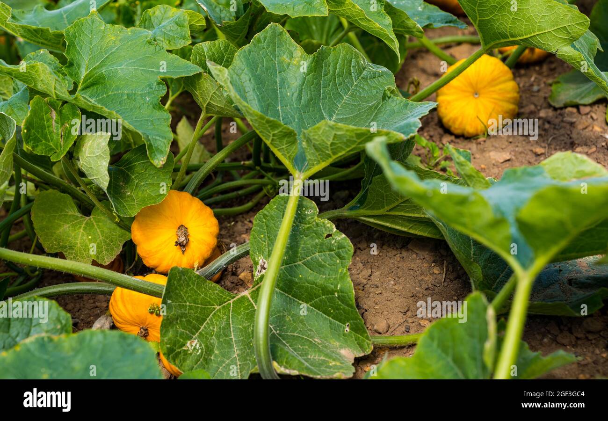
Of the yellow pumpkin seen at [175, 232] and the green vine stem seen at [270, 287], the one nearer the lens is the green vine stem.
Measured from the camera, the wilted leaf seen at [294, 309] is 118 cm away.
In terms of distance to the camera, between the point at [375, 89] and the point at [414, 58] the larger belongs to the point at [414, 58].
